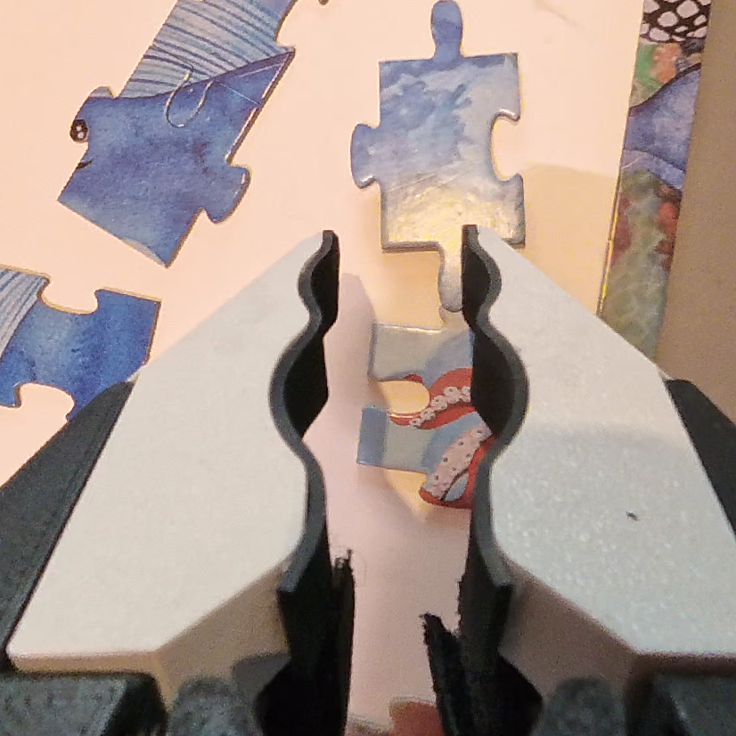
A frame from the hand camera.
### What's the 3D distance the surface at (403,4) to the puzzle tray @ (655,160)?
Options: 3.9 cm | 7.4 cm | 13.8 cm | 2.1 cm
7.4 cm

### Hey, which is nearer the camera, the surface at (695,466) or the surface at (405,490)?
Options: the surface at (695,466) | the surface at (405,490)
the surface at (695,466)

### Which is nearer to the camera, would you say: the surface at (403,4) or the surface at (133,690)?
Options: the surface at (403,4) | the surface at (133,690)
the surface at (133,690)

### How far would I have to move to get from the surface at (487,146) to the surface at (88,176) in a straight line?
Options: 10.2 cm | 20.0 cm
10.2 cm

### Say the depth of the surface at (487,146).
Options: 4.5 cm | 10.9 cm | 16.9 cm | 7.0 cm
16.9 cm

